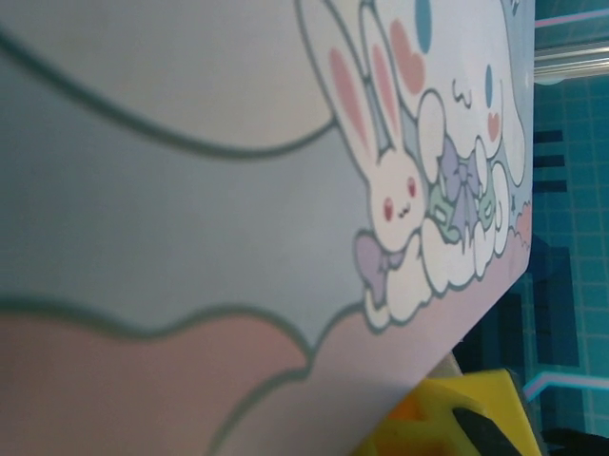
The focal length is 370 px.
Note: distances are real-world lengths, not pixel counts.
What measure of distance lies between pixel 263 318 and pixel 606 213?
0.69 meters

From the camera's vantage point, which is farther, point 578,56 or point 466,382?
point 578,56

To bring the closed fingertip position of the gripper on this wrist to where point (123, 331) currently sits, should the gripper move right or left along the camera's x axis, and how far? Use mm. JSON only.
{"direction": "left", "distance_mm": 18}

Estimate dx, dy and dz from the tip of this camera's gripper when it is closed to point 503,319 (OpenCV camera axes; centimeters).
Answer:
(30.7, 10.9, 47.5)

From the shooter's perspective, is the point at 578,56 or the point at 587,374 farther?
the point at 578,56

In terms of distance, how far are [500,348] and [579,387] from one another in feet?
0.35

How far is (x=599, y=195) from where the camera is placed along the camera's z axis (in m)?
0.56

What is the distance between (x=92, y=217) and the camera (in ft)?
0.11

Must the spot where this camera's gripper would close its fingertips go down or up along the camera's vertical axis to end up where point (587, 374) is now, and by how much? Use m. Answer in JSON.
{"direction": "down", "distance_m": 0.174}

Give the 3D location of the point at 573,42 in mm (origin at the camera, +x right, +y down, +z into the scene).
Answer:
(431, -297, 588)

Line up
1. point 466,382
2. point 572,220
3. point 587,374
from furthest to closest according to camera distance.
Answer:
point 572,220 → point 587,374 → point 466,382

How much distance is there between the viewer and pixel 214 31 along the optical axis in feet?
0.14

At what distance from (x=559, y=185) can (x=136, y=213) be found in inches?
27.36

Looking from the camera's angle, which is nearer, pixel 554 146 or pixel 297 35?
pixel 297 35

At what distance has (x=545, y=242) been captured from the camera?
0.57 meters

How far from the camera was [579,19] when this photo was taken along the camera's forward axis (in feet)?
1.79

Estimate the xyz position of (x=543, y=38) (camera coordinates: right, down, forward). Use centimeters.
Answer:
(38.2, -30.2, 58.5)

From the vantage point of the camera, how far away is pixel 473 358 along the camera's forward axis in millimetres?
570

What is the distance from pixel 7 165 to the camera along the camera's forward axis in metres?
0.03

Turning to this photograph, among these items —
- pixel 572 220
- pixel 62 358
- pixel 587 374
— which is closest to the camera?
pixel 62 358

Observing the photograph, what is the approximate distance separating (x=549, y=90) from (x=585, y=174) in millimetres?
157

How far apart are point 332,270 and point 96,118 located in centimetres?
3.6

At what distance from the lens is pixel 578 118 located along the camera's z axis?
597 mm

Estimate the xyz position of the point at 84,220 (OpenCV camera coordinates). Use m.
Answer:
(-0.019, -0.001, 0.033)

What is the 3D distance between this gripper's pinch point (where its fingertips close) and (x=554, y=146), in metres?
0.67

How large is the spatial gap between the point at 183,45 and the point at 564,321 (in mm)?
660

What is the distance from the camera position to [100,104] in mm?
33
